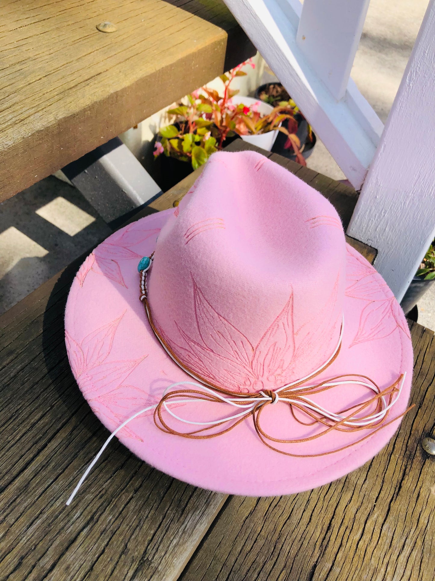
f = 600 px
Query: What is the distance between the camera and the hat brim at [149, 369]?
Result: 57.5 cm
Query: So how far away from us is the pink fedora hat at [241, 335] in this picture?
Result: 52.5 cm
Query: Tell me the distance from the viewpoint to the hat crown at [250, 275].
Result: 50.4 cm
